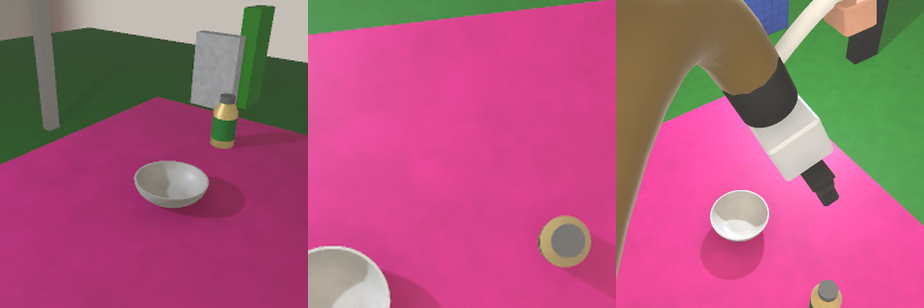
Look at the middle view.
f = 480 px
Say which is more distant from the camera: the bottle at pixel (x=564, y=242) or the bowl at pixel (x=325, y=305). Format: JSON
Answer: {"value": "bowl"}
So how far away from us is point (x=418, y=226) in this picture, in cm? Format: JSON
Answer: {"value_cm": 53.2}
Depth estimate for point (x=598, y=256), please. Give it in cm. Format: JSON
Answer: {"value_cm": 50.0}
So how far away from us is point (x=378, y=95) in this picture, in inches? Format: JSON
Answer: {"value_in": 22.3}
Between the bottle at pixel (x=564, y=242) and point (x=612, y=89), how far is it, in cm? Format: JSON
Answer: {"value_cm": 21.5}
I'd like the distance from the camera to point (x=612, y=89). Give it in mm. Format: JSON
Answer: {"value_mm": 533}
